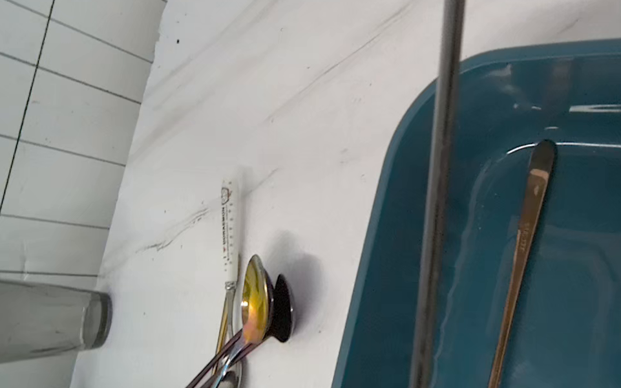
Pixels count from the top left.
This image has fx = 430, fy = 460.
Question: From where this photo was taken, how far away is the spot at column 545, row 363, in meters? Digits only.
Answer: 0.178

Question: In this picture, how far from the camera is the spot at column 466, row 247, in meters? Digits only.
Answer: 0.217

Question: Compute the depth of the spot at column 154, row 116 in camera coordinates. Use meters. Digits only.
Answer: 0.584

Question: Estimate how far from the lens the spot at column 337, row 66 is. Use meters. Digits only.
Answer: 0.340

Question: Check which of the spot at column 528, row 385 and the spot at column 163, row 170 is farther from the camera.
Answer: spot at column 163, row 170

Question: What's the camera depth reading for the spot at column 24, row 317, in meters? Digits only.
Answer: 0.495

